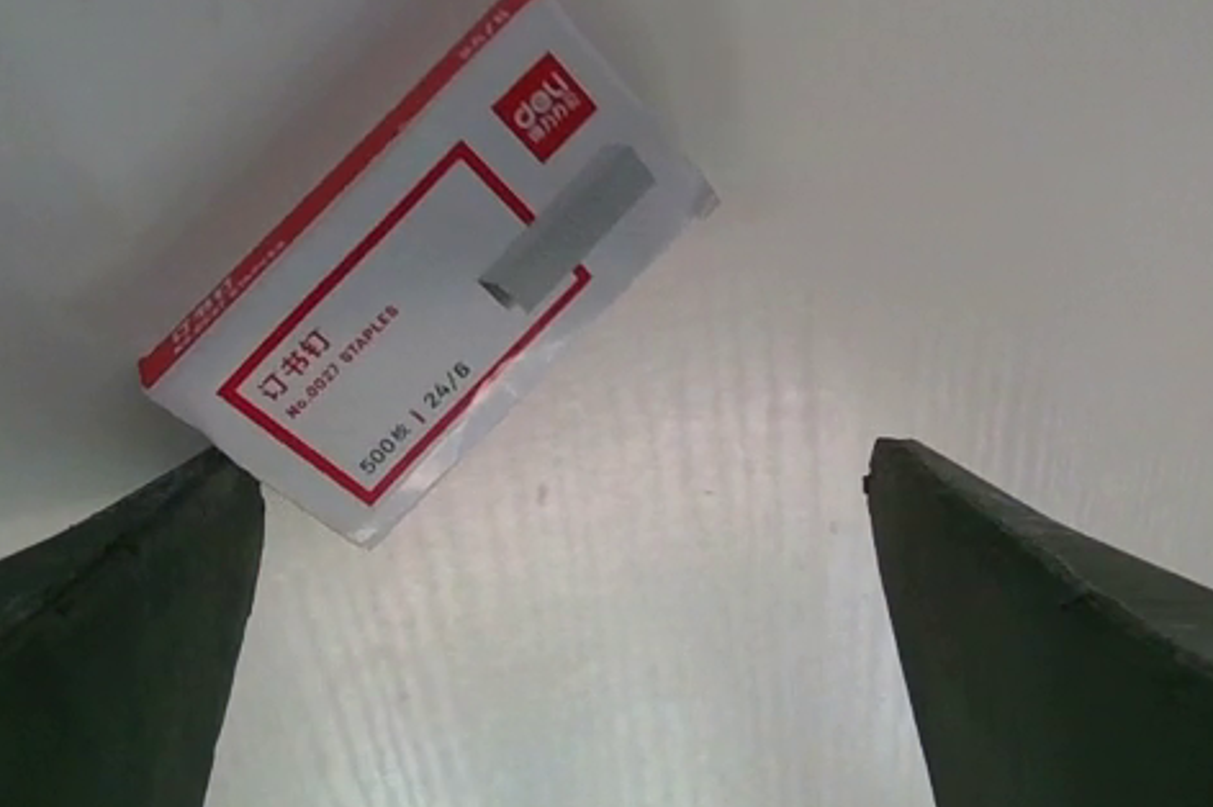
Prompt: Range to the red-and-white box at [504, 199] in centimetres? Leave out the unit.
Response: 13.7

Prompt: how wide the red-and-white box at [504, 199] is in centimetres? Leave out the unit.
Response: 3.7

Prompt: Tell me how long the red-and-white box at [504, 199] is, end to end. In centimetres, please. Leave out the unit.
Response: 6.6

